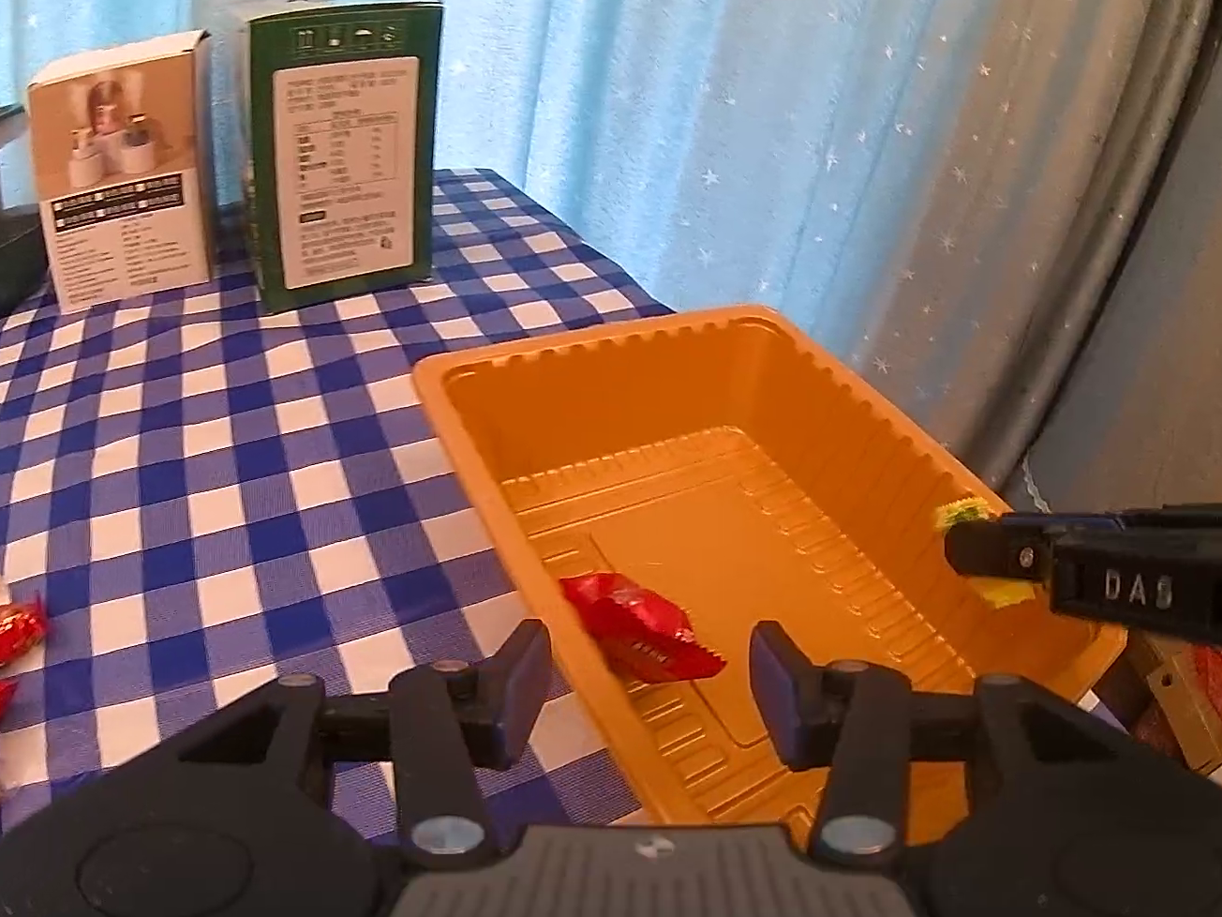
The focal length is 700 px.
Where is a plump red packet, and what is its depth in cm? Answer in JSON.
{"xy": [637, 626], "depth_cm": 22.4}
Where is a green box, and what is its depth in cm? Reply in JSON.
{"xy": [335, 84], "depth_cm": 34.8}
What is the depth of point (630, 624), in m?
0.224
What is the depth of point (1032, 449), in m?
1.156
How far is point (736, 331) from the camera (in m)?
0.386
